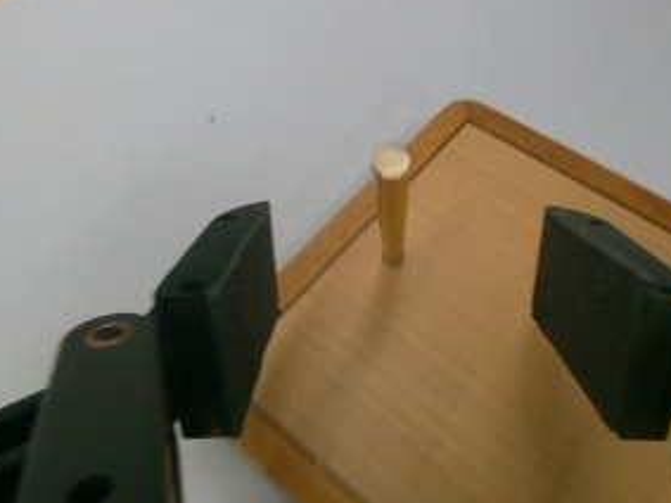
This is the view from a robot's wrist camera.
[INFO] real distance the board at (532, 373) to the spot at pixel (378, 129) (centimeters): 10.2
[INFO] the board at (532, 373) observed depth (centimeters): 12.9
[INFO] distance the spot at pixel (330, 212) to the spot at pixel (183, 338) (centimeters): 9.8
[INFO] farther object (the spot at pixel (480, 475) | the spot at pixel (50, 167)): spot at pixel (50, 167)
